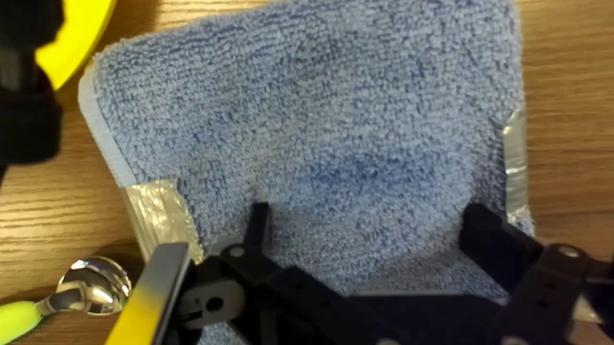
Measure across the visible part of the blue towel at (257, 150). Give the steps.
Real size ≈ 17.9 cm
Edges: (100, 150), (502, 150)
Apparent size = 502 - 100 = 402 px
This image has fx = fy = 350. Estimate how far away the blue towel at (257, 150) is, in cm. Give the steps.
Distance = focal length × real size / apparent size = 350 × 17.9 / 402 = 15.6 cm
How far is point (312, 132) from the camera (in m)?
0.16
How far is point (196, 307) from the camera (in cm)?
11.0
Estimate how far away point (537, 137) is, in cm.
17.5
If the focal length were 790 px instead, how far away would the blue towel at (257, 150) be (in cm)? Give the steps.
Distance = focal length × real size / apparent size = 790 × 17.9 / 402 = 35.2 cm
